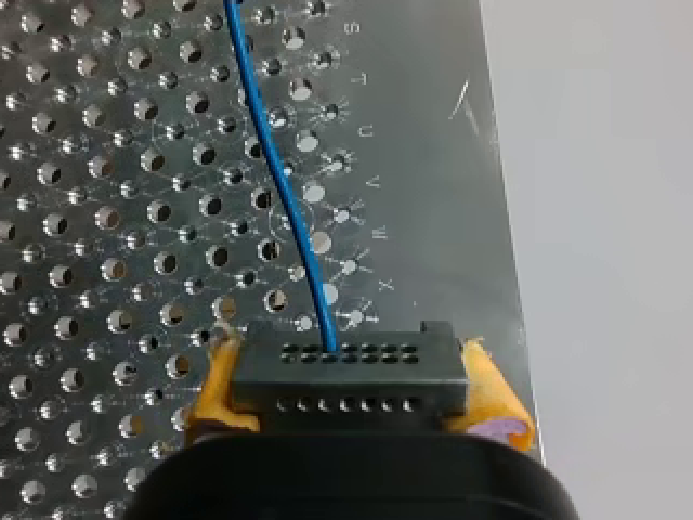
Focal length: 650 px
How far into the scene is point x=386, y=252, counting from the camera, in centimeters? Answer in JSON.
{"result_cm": 25.1}
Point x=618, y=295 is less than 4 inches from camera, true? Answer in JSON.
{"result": false}
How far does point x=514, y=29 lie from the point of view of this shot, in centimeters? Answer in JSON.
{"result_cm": 26.0}
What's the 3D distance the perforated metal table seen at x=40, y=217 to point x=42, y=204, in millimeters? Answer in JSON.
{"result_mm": 5}
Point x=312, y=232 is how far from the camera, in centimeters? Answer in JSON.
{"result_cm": 25.1}
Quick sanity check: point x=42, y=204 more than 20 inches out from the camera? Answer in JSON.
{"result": false}
